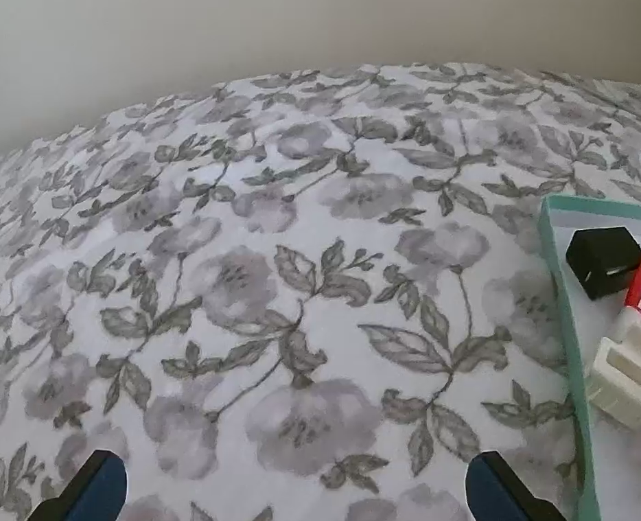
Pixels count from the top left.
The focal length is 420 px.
[request] Can you estimate how far the tray at (x=563, y=305) is from the floral cover at (x=227, y=277) (centimetres)? No need to be exact. Leave out the unit.
[reply] 24
[request] So how far away from us is the tray at (x=563, y=305) in this picture (centimetres)? No need to be exact. Leave out the unit.
[reply] 23
[request] Report the point-to-point distance between the surface at (x=585, y=408) and the surface at (x=425, y=330). (in centimetres) No need to be exact. Leave out the unit.
[reply] 11
[request] Range to the surface at (x=145, y=290) (centimetres)? No need to be exact. Leave out the unit.
[reply] 33
[request] Let me know how far beyond the surface at (x=585, y=408) the surface at (x=425, y=330) sits along the viewing direction. (in centimetres) No need to be exact. Leave out the unit.
[reply] 8
